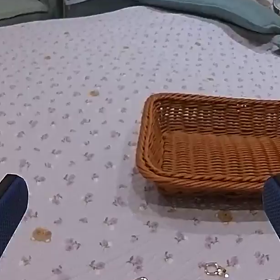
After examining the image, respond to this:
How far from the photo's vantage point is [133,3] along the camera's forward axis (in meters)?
1.190

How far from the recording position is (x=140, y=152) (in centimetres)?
33.6

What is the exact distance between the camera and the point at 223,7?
854 millimetres

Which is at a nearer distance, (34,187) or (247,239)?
(247,239)

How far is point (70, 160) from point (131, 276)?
0.192 metres

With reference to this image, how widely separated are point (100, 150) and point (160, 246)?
18.1 centimetres

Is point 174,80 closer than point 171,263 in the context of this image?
No

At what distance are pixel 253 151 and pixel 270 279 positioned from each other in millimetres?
210

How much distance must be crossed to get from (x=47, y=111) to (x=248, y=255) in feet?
1.291

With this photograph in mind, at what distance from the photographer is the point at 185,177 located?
30.5cm

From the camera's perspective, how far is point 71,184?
0.354 metres

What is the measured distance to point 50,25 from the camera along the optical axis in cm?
90.8

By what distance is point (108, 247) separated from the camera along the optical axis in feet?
0.939

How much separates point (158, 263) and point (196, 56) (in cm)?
63.4

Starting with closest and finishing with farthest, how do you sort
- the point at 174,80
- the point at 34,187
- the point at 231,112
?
1. the point at 34,187
2. the point at 231,112
3. the point at 174,80

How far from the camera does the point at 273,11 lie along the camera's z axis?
86.2 cm

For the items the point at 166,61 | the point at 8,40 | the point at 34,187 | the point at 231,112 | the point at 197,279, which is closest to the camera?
the point at 197,279

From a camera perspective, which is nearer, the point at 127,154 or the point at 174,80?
the point at 127,154

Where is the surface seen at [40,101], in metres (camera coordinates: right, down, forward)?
(-0.189, -0.068, 0.509)

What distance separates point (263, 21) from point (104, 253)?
0.810 m

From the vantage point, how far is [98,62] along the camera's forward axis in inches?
26.38

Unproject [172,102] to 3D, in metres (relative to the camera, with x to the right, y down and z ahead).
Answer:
(0.052, -0.060, 0.447)

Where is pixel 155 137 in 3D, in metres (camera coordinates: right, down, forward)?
(0.021, -0.003, 0.389)
